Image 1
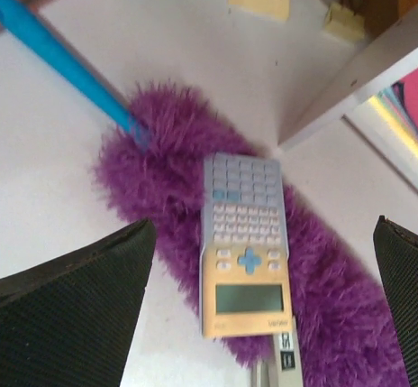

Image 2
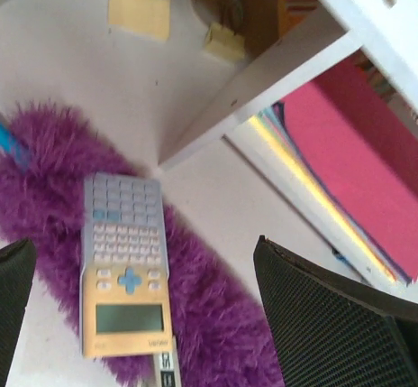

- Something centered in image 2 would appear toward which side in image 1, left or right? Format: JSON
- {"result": "right"}
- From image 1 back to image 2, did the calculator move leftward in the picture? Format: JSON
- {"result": "yes"}
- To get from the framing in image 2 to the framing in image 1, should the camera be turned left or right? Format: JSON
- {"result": "left"}
